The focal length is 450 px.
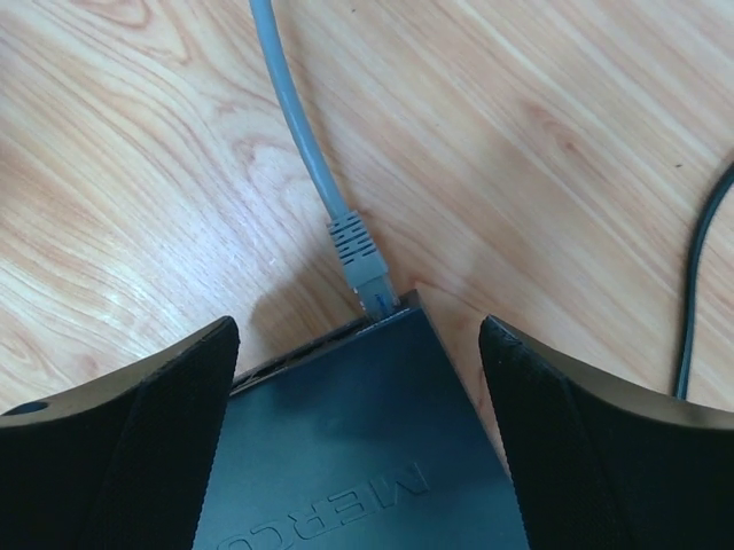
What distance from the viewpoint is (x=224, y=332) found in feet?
0.45

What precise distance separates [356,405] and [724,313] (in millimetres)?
128

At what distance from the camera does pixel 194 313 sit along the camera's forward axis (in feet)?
0.53

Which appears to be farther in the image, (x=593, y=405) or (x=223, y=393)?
(x=223, y=393)

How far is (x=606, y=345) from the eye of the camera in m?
0.15

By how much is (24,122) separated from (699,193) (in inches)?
9.07

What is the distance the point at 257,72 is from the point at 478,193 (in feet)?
0.28

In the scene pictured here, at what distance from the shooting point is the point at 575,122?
142 mm

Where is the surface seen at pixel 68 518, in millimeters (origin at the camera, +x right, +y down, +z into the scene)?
(-45, 38, 67)

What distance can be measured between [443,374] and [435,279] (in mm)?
35

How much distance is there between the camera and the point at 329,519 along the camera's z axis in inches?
5.62

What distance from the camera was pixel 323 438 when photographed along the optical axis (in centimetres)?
13.8

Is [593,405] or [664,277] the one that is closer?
[593,405]

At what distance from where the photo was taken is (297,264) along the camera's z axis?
0.511ft

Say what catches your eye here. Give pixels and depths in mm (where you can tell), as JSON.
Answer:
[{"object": "switch", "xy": [345, 448], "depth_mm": 138}, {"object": "grey plug", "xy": [361, 267], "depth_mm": 137}, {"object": "grey cable", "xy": [293, 115]}]

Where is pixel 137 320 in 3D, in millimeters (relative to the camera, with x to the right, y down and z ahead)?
(-83, 17, 163)

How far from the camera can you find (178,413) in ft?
0.34
